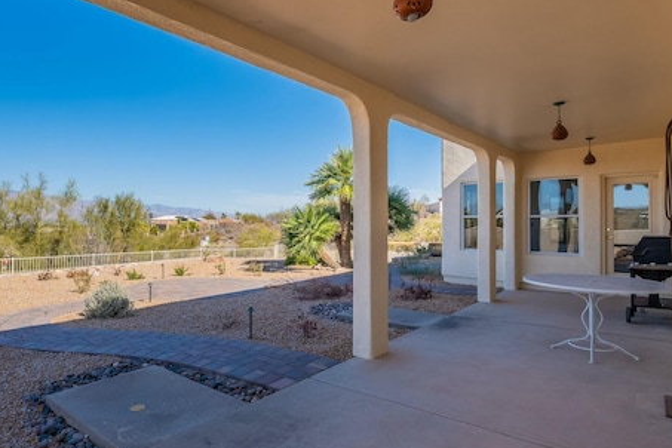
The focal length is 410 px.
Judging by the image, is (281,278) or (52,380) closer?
(52,380)

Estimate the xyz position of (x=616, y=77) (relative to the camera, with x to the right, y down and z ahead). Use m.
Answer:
(2.69, -1.43, 4.40)

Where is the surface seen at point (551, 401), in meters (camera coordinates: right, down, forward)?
(1.56, 1.32, 3.33)

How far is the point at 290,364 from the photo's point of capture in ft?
13.3

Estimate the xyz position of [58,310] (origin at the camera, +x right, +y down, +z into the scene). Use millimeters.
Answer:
(-4923, 1540, 6693)

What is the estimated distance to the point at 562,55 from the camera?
12.3 ft

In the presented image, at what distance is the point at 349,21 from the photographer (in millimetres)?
2850

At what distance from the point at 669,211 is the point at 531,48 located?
1587mm

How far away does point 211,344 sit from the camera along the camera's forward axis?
4696 millimetres

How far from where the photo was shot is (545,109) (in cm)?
546

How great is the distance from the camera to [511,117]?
584 centimetres

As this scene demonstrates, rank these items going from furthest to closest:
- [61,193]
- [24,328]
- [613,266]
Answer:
[61,193], [613,266], [24,328]

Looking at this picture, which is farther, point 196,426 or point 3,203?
point 3,203

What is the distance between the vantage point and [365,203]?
4.20 m

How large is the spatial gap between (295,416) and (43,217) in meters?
13.4

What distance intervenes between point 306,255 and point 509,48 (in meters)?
10.1

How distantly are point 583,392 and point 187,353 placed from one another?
3630 millimetres

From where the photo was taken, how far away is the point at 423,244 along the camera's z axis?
19008mm

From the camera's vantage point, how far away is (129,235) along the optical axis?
1507 cm

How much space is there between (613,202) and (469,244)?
258 cm

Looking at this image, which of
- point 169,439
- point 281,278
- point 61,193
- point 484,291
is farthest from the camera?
point 61,193

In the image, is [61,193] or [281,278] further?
[61,193]

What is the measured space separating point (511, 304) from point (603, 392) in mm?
3479
